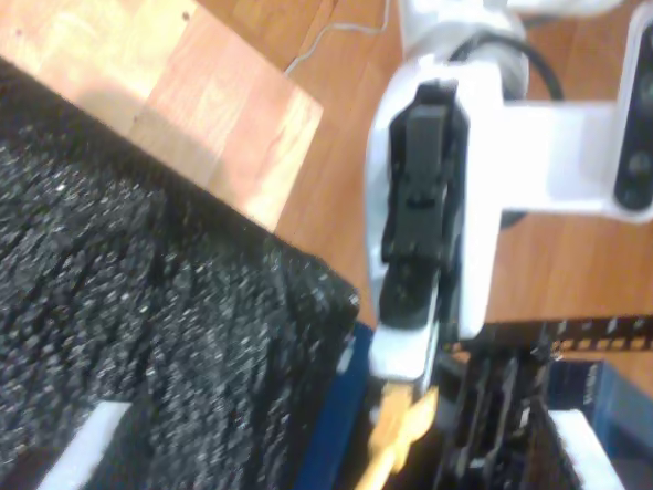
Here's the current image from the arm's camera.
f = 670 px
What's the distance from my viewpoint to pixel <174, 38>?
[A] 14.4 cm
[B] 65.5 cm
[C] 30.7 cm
B
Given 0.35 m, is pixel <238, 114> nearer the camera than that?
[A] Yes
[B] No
B
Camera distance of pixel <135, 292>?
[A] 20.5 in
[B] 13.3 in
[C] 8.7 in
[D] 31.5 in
A
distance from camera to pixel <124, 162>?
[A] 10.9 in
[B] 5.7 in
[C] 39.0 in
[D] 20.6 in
D
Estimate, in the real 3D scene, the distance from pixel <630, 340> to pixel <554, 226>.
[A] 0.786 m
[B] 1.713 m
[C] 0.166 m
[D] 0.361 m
B
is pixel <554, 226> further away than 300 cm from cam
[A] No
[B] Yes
A
